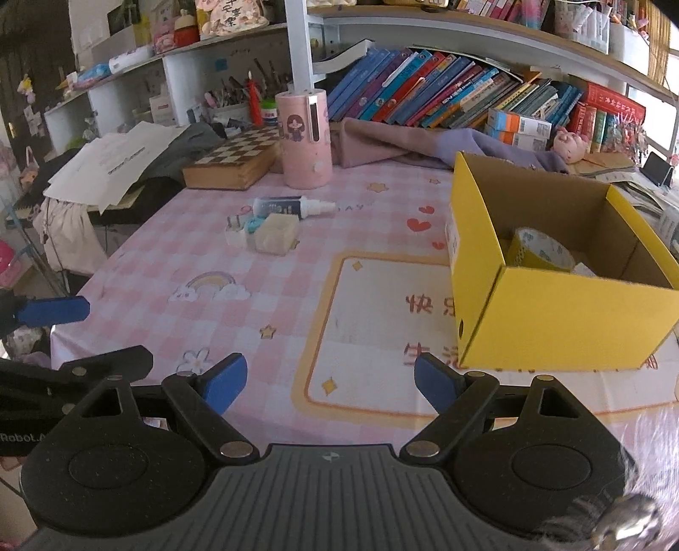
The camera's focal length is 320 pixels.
- nearer of the cream block @ 276,233 and the white nozzle @ 315,207: cream block
- farther from viewpoint the small white plug @ 235,231 vs the pink cylindrical holder @ 303,142: pink cylindrical holder
- the wooden chessboard box @ 233,159 camera range (centimeters): 53.4
- line length the mauve cloth @ 403,146 to the surface at 201,533 (centimeters): 63.0
- the yellow cardboard box @ 564,309 vs the mauve cloth @ 403,146 farther: mauve cloth
- the surface at 377,38 vs the surface at 454,390 nearer camera: surface at 454,390
